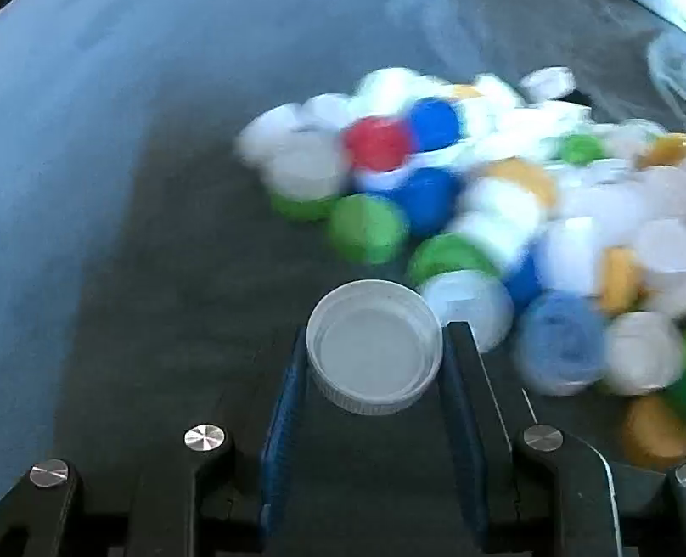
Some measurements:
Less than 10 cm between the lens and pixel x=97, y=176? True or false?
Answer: false
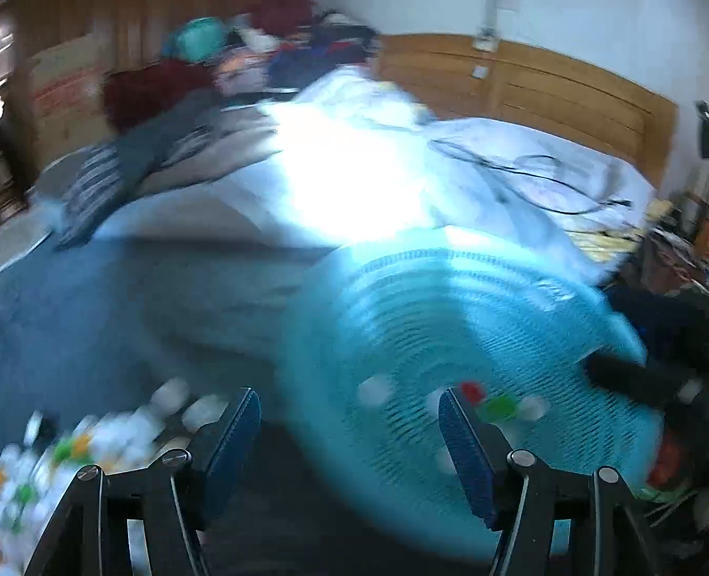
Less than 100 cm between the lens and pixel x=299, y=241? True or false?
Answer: true
